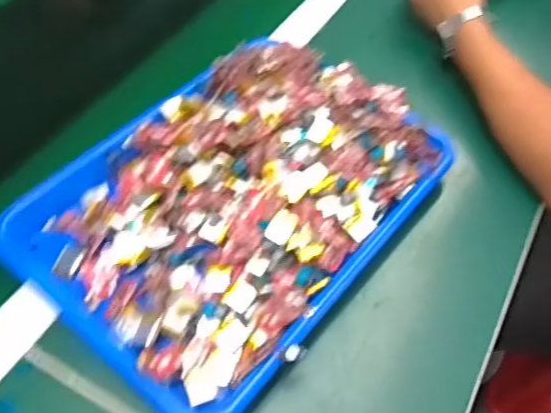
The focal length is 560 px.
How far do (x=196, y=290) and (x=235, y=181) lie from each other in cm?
9.6

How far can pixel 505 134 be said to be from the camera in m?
0.494

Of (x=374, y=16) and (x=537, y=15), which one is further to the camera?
(x=537, y=15)

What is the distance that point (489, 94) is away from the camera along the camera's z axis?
0.504m

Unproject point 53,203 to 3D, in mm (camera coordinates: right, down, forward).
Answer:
(-182, -3, 484)

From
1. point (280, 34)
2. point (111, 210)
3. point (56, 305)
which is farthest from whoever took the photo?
point (280, 34)

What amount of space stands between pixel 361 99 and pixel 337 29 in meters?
0.151

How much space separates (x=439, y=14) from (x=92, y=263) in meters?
0.420

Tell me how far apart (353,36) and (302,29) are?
59mm

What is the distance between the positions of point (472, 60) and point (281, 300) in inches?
11.69

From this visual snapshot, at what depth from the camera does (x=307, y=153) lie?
0.471 metres

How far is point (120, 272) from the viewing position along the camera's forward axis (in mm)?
457

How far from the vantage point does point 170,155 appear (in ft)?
1.616

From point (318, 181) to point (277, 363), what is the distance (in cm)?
14.9

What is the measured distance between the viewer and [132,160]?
1.659 ft

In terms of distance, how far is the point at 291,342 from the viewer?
0.397 m

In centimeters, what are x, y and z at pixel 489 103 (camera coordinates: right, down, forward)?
(20.1, -9.7, 50.7)

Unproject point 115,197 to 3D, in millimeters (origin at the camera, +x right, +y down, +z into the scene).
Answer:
(-133, -8, 485)

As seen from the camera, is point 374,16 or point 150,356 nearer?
point 150,356

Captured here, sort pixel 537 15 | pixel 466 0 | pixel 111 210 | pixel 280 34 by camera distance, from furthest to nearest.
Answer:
pixel 537 15 → pixel 280 34 → pixel 466 0 → pixel 111 210

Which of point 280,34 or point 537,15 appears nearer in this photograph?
point 280,34

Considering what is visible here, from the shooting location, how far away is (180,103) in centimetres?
52.5

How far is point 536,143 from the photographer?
46.6 cm
